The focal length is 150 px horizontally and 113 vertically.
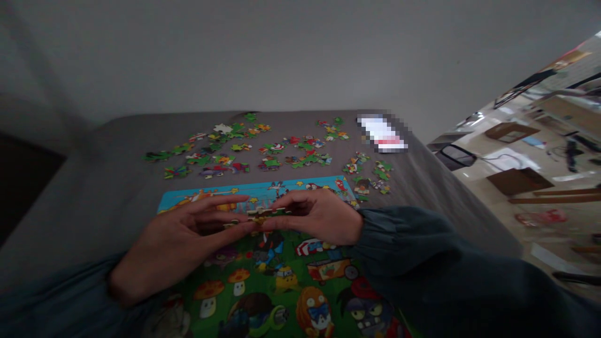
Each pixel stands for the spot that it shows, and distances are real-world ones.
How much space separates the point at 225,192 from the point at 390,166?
33.3cm

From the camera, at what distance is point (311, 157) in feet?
1.021

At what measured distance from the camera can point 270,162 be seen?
0.953 feet

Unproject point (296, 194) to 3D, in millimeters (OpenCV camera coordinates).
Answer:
(-10, 40, 179)

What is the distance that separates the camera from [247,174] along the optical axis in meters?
0.268

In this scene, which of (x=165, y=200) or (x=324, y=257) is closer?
(x=324, y=257)

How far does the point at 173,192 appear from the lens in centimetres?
23.3

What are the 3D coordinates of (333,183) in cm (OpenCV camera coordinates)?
(5.3, 3.3, 28.0)

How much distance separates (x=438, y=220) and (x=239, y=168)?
0.979ft

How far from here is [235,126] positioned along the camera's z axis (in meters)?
0.334

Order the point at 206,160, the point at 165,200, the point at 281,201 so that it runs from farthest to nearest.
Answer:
the point at 206,160 → the point at 165,200 → the point at 281,201

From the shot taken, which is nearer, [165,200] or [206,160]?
[165,200]

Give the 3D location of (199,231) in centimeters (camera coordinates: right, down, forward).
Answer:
(-12.1, 9.4, 17.2)

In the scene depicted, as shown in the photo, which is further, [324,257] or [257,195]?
[257,195]

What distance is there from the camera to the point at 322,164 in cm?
30.5

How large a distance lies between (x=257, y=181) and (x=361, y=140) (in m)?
0.272

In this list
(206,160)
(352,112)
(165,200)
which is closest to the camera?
(165,200)

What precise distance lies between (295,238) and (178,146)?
0.298m

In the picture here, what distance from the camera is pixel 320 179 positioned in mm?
281

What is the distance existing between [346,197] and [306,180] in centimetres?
8.1

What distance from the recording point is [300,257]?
0.652 feet

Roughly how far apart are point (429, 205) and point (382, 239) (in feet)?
0.656

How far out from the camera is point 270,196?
24.7cm
